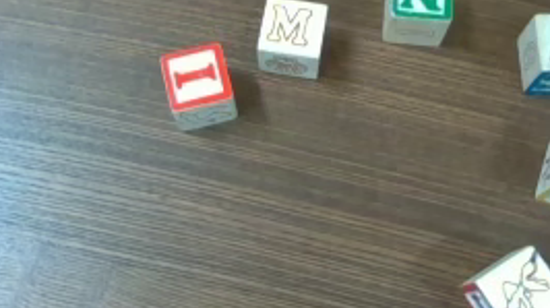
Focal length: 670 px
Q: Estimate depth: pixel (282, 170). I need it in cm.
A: It's about 33.4 cm away.
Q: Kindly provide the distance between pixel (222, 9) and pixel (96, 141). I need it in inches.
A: Around 3.8 in, point to point.
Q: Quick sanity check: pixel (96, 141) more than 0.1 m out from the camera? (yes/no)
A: yes
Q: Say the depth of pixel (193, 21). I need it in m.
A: Maybe 0.358 m.
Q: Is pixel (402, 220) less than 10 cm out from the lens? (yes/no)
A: no
